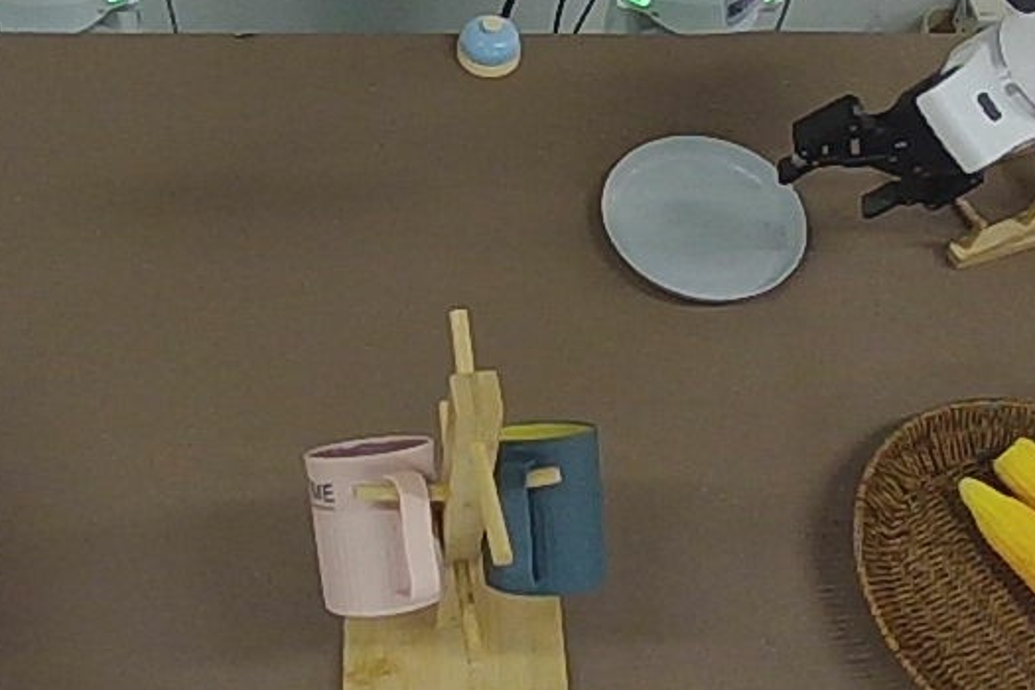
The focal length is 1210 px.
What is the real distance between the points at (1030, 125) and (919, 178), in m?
0.130
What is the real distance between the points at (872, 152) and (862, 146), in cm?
0.9
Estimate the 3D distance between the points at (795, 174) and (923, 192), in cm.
11.1
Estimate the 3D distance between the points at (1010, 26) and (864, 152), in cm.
15.2
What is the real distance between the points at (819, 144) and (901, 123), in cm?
6.2
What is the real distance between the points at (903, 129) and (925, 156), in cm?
2.6
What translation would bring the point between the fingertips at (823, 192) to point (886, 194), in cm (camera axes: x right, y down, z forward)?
5.1, 0.2, -0.6
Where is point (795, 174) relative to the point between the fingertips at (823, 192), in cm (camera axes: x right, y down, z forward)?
-3.6, -1.3, -3.7
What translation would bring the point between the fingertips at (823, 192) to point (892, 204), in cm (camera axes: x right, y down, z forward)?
5.3, 1.1, -1.5
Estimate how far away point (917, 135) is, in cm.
89.9
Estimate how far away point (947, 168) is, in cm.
91.0
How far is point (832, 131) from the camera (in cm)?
92.8
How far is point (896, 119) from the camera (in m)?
0.917
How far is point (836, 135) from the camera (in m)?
0.929
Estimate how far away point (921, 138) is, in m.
0.899
